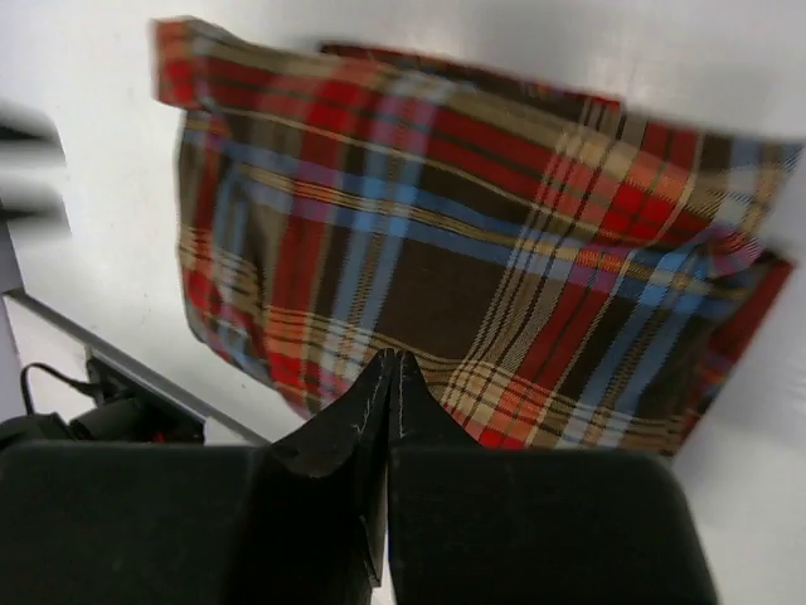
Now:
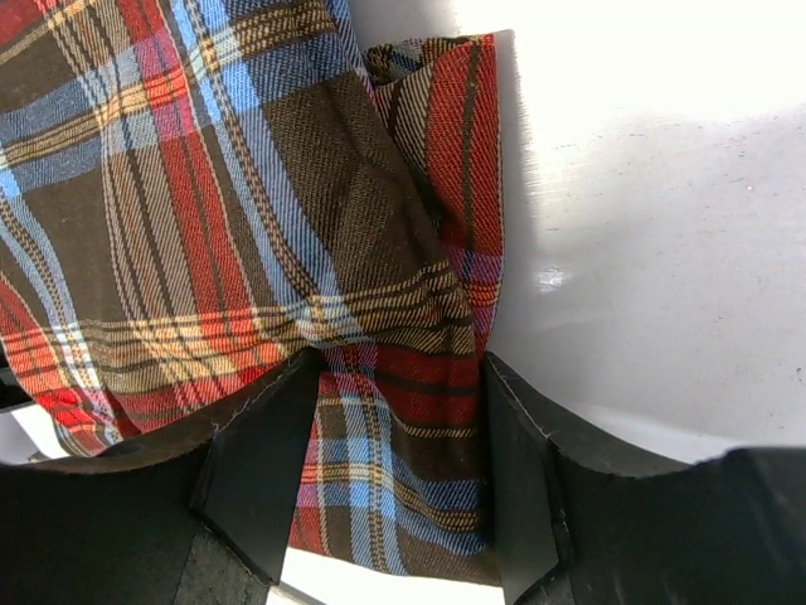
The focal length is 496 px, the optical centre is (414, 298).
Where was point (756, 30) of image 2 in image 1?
out of view
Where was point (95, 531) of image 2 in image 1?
on the gripper
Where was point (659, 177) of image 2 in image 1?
out of view
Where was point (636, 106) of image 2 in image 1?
out of view
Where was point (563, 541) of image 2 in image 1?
on the gripper
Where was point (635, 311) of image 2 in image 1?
out of view
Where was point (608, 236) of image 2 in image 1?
out of view
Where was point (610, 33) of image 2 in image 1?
out of view
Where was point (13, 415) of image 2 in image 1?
[15, 246]
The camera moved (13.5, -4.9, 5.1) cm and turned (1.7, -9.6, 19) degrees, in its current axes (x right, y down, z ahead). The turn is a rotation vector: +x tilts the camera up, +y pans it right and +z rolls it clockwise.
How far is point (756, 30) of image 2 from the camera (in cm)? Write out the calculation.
Match in image 1: out of view, so can't triangulate
Depth ~ 8.0 cm
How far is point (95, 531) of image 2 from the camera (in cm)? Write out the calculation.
Match in image 1: it moves with the camera, so can't triangulate
Depth ~ 5.3 cm
